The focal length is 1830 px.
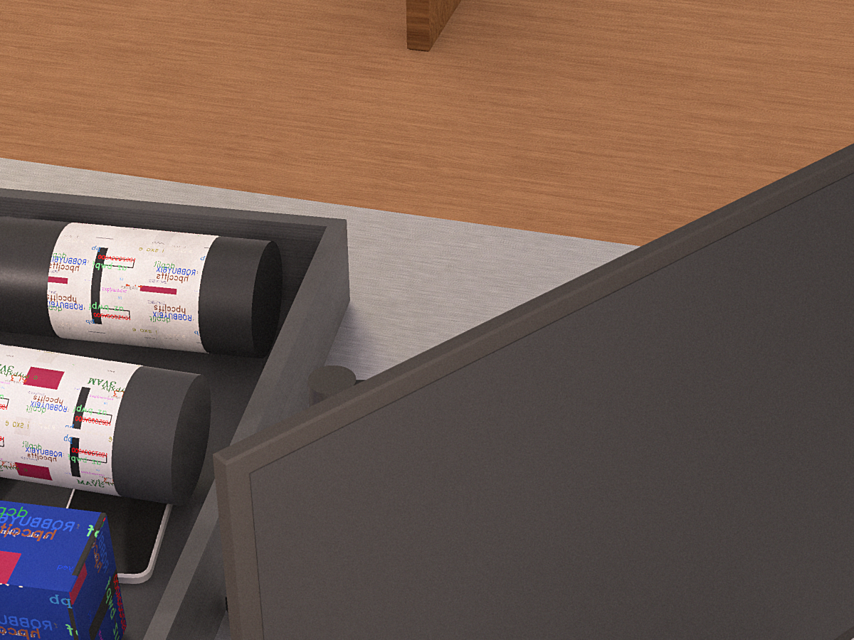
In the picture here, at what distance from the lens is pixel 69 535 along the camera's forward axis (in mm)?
1066

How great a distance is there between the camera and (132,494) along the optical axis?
1.203m

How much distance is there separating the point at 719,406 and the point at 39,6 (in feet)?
10.253

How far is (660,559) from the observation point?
2.730ft

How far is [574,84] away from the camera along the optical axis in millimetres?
3410

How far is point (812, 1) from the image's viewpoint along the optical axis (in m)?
3.696

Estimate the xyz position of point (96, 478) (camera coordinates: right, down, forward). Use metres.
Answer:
(-0.215, 0.103, 1.194)

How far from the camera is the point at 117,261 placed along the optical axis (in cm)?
134.2

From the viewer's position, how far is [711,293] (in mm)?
763

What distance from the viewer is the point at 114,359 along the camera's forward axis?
138.0 centimetres

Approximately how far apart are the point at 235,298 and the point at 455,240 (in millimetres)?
258

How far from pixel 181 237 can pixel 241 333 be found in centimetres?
8.9

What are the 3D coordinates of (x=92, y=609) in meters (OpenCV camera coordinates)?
(-0.195, 0.169, 1.070)

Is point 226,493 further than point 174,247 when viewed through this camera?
No

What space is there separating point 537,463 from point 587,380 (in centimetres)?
3.9

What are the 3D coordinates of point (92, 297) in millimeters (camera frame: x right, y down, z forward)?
(-244, -16, 1342)

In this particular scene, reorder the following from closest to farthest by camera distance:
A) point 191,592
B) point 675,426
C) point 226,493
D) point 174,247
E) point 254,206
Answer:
point 226,493, point 675,426, point 191,592, point 174,247, point 254,206

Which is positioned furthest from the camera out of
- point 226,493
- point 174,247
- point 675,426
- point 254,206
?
point 254,206

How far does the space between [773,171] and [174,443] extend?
2.127 meters

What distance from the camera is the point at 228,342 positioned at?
4.398 ft

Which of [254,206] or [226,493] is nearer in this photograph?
[226,493]

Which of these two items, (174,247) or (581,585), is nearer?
(581,585)

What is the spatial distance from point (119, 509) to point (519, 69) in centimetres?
234.8
